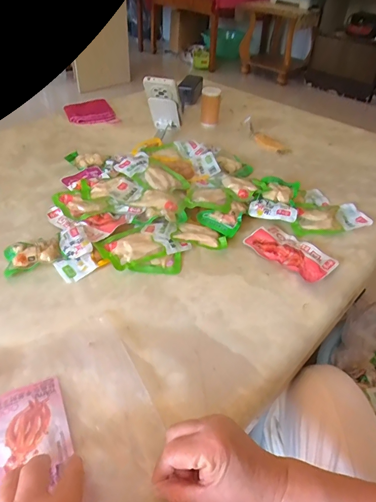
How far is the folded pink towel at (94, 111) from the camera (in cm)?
100.0
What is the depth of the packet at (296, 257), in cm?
59.5
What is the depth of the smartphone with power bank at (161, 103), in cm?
84.3
